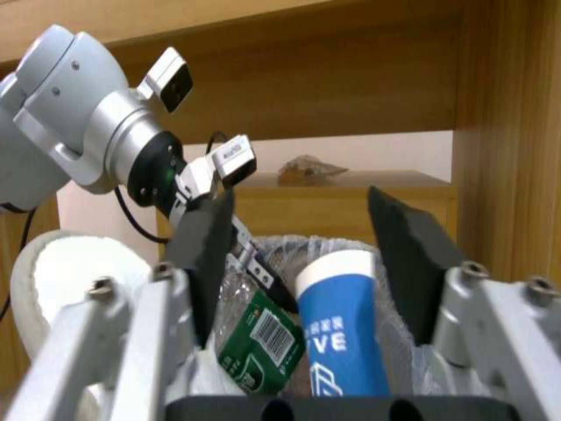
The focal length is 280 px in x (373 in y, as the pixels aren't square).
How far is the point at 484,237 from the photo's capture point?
51.8 cm

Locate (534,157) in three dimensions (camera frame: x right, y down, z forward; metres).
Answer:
(0.330, -0.052, 0.368)

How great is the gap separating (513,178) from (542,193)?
0.071 metres

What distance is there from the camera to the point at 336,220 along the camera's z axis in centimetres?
51.3

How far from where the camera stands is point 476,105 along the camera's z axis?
54.5 cm

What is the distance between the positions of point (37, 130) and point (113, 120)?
0.069 m

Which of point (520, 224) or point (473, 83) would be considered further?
point (473, 83)

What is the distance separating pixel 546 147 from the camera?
1.137 ft

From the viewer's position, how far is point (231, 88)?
2.528 feet

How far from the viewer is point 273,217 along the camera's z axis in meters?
0.541

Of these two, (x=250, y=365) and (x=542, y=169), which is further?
(x=542, y=169)

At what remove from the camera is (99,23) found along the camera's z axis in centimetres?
45.5

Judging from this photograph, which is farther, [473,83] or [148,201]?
[473,83]

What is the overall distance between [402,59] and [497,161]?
11.47 inches

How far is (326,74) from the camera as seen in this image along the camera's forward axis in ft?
2.312

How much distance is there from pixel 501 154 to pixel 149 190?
518 mm

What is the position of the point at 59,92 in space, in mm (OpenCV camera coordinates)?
(-197, -78, 250)
